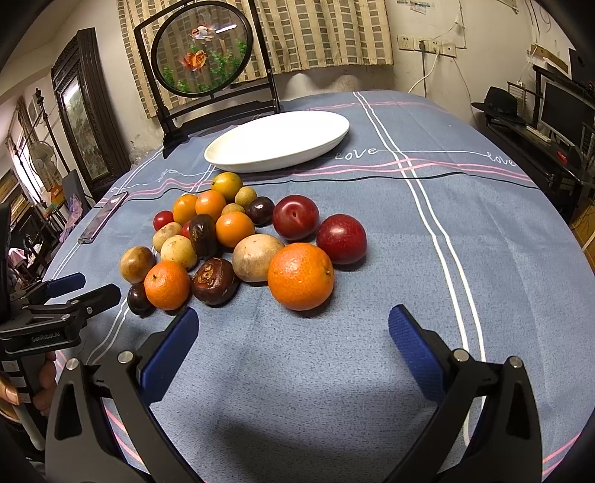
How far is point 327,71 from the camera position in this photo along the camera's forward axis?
3.001 feet

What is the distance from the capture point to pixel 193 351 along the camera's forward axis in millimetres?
146

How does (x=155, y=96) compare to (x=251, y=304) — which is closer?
(x=251, y=304)

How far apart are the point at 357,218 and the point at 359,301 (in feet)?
0.295

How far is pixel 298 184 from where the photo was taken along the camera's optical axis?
274 mm

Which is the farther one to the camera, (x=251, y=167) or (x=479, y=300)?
(x=251, y=167)

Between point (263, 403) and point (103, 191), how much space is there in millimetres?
2042

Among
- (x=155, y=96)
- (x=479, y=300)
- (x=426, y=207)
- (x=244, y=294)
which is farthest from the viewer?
(x=155, y=96)

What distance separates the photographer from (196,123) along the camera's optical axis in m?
0.561

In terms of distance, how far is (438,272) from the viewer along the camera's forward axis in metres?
0.151

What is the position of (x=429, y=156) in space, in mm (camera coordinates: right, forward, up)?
(183, 255, 116)

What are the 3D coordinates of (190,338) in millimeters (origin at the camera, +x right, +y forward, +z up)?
(-50, 96, -46)

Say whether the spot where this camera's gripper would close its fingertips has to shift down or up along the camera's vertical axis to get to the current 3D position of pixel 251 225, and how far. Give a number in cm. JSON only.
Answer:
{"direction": "up", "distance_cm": 5.3}

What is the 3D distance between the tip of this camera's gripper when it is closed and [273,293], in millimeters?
21

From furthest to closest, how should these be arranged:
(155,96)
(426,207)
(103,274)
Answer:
1. (155,96)
2. (103,274)
3. (426,207)

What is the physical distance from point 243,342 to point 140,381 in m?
0.100

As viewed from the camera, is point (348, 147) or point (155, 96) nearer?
point (348, 147)

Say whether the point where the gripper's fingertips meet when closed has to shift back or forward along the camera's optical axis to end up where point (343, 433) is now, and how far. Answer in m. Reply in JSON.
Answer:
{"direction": "back", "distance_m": 0.036}

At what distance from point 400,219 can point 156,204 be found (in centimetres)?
36.2

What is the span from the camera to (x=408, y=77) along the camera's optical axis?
0.834 m

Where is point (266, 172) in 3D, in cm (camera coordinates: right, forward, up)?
(-4.0, 31.7, 10.0)

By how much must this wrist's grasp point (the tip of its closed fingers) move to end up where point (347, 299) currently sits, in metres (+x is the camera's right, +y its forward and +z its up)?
(0.037, 0.027, -0.004)

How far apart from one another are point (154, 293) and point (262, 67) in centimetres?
109.4

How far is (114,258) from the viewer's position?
258mm

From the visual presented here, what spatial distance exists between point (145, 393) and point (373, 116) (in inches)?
20.07

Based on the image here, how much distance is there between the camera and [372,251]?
0.182 metres

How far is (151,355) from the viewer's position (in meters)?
0.063
